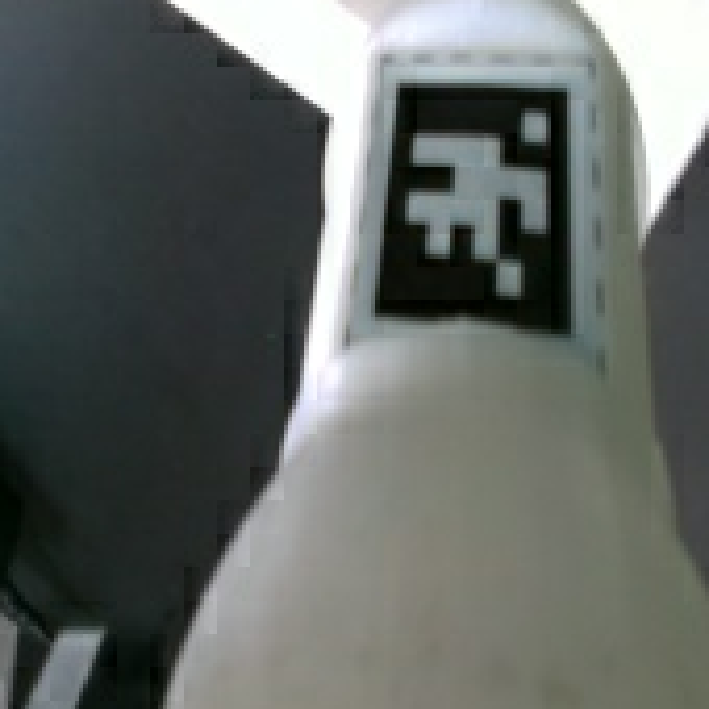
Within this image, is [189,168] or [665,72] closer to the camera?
[665,72]

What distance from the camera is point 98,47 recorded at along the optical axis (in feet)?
0.756

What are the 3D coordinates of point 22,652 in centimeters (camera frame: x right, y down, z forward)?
(-20.5, 10.4, 42.5)

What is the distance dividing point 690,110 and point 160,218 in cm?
18.8

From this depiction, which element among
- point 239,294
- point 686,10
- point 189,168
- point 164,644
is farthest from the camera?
point 164,644

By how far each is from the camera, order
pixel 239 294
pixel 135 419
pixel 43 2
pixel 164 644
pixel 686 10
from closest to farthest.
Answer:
pixel 686 10 → pixel 43 2 → pixel 239 294 → pixel 135 419 → pixel 164 644

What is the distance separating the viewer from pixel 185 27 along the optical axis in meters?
0.222

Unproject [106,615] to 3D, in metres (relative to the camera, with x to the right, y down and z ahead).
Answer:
(-0.148, 0.088, 0.407)

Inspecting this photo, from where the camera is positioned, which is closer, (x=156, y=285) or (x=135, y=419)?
(x=156, y=285)

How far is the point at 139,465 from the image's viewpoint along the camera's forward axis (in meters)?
0.336

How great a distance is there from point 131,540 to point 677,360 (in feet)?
0.913

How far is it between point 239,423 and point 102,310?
0.066 metres

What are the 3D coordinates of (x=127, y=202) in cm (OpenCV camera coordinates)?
(-8.8, -3.3, 26.0)

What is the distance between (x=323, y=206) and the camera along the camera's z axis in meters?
0.248

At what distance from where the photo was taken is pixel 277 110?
0.761 ft

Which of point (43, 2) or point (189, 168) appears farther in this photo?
point (189, 168)

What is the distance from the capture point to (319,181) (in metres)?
0.243

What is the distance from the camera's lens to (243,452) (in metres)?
0.322

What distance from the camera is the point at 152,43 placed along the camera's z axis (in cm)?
22.7

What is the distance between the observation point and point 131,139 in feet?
0.806

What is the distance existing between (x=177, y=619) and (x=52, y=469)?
92mm

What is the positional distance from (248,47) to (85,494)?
0.216 m

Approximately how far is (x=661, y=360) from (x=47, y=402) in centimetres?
27.5
